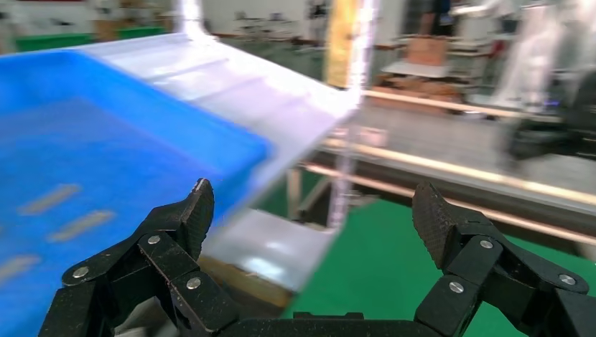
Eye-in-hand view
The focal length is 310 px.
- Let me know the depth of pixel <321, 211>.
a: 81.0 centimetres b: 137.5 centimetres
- b: 137.5 centimetres
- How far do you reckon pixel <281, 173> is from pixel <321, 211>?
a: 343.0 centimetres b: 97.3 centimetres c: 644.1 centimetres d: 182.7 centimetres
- b: 97.3 centimetres
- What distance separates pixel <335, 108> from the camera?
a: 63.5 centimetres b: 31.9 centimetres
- a: 63.5 centimetres
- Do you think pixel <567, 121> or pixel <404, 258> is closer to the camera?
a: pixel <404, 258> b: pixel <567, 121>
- b: pixel <567, 121>
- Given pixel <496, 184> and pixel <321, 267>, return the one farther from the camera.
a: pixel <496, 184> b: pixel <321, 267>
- a: pixel <496, 184>
